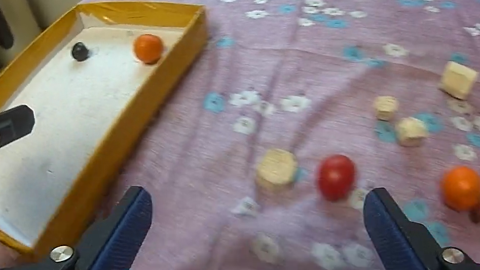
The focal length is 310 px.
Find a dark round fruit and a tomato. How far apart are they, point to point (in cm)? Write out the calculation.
Dark round fruit: at (80, 52), depth ~ 35.8 cm
Tomato: at (337, 171), depth ~ 20.8 cm
Offset in the image plane ~ 30.7 cm
Depth offset = 35.8 - 20.8 = 15.0 cm
Straight-line distance = sqrt(offset in the image plane**2 + depth offset**2) = sqrt(30.7**2 + 15.0**2) = 34.2 cm
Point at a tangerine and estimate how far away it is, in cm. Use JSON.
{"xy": [460, 184], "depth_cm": 18.3}
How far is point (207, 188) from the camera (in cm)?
23.1
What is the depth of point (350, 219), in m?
0.206
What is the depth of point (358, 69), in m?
0.308
